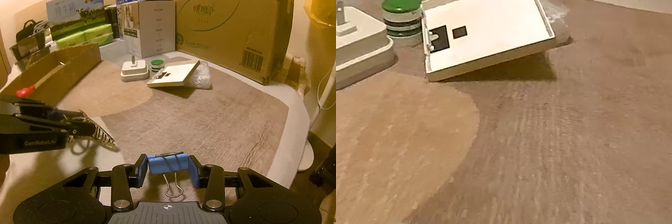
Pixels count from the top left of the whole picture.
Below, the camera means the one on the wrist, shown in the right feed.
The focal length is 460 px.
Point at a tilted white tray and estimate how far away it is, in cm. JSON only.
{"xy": [488, 25], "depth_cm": 31.7}
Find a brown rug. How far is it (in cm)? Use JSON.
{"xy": [590, 130], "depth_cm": 27.1}
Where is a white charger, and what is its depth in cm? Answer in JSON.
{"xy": [340, 47], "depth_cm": 28.5}
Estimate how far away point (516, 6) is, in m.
0.317
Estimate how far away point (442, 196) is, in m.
0.227
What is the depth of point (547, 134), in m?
0.267
